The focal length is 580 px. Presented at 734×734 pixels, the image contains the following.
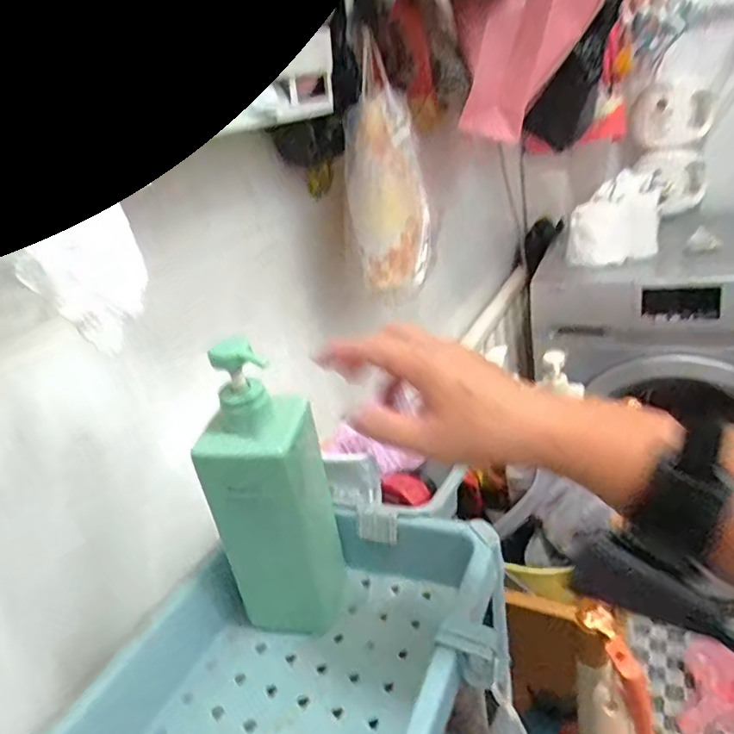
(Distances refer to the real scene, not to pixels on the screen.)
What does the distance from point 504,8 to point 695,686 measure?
1396 mm

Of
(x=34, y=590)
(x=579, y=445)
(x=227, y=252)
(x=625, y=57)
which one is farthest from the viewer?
(x=625, y=57)

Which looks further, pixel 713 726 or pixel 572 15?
pixel 713 726

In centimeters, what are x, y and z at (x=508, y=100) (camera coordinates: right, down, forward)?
(22.8, -42.9, 93.0)

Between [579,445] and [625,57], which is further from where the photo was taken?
[625,57]

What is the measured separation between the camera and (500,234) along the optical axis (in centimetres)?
136.4

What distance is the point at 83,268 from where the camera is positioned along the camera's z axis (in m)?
0.289

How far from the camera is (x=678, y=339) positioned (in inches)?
48.68

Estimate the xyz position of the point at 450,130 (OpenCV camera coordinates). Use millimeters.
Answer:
(143, -403, 985)

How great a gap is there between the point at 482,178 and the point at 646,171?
0.458 m

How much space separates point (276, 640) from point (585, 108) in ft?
3.767

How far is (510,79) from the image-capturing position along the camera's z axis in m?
0.910

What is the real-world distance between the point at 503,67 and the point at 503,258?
0.565 metres

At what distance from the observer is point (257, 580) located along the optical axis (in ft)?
1.515

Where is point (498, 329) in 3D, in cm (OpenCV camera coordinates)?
(31.4, -9.0, 138.3)

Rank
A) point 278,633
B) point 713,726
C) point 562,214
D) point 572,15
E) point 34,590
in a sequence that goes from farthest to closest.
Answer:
point 562,214, point 713,726, point 572,15, point 278,633, point 34,590

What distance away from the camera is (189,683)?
45.0cm

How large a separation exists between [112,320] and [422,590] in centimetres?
34.6

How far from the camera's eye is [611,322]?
4.260 feet

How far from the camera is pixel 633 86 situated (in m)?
1.477

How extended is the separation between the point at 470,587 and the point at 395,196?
42.7 centimetres

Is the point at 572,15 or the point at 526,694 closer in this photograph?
the point at 526,694

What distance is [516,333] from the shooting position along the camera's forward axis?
4.704ft
